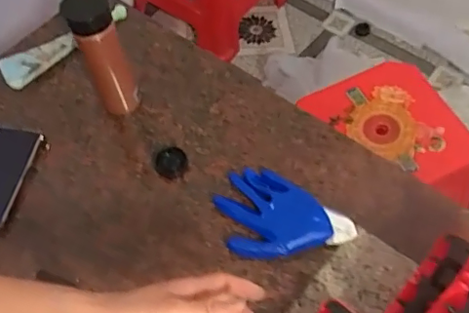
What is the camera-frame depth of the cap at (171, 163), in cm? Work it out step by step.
Edge pixels: (153, 163), (188, 163)
True span across the view ≈ 5.1 cm
Span in pixels = 188 - 153 = 35 px
Focal length ≈ 540 px
Distance = focal length × true span / span in pixels = 540 × 5.1 / 35 = 78.7 cm
